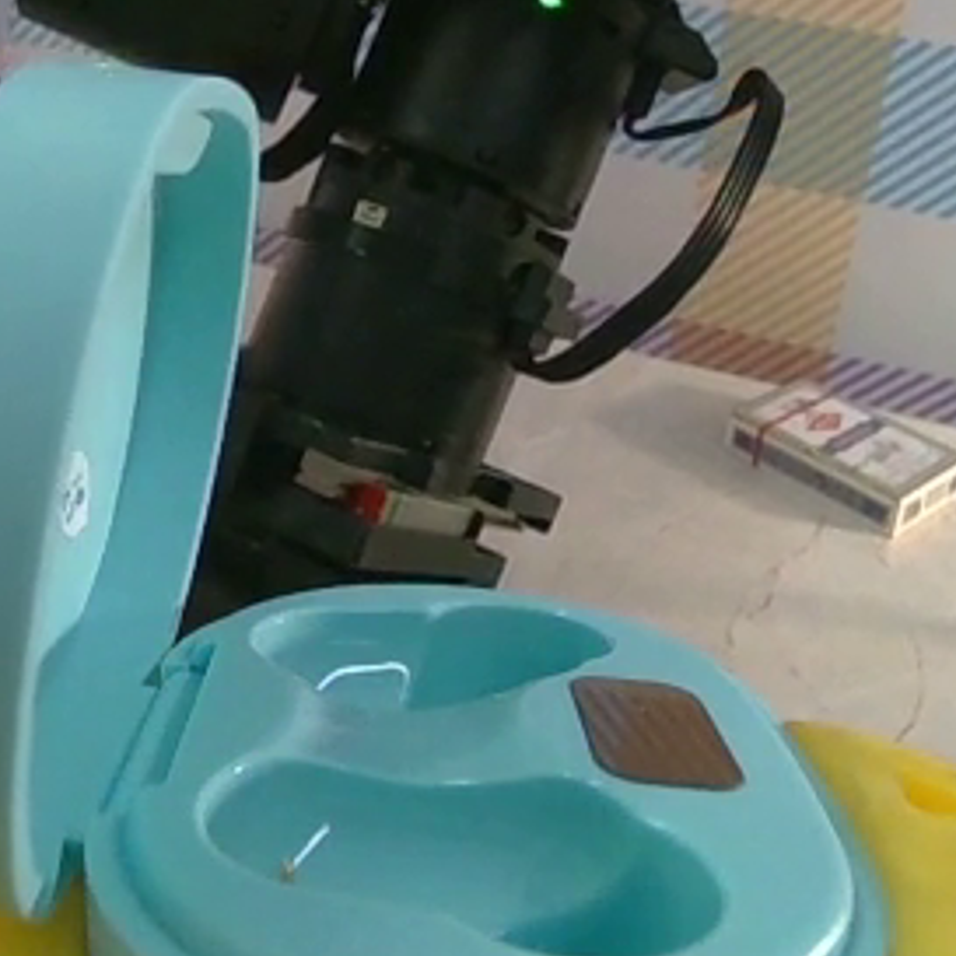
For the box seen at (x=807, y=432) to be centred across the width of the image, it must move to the left.
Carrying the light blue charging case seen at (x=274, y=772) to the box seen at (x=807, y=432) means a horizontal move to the right in the frame.
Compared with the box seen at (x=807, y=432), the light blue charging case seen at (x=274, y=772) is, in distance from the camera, closer.
